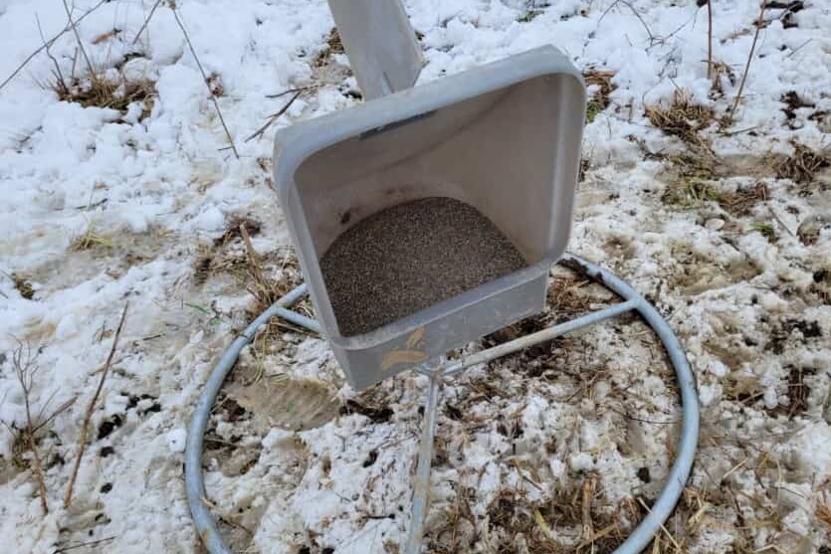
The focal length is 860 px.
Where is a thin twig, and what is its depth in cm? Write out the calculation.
Position in the image: (91, 410)
Opposite edges: (63, 505), (126, 302)
Span in pixels = sqrt((126 - 63)^2 + (505 - 302)^2) = 213 px
Real span ≈ 35.2 cm
Depth = focal length * real span / span in pixels = 860 * 35.2 / 213 = 142.1 cm
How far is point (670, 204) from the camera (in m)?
1.731
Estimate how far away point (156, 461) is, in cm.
141.5
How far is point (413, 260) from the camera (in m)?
1.351
